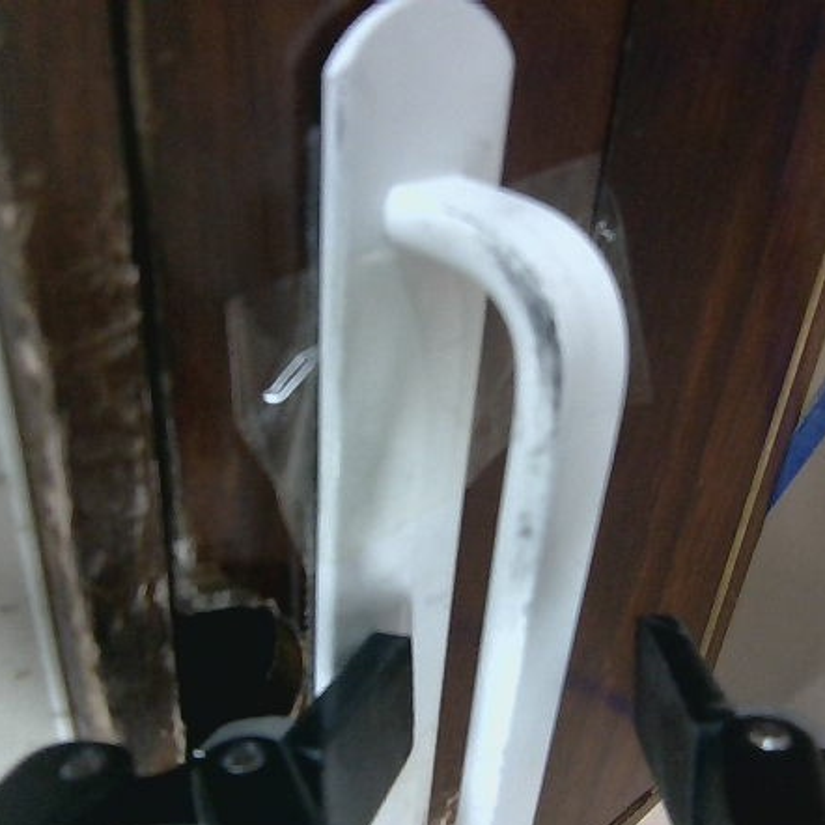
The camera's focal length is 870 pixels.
Input: Give me the fingertip distance to the handle at pixel (422, 234). Answer in cm.
Output: 8.5
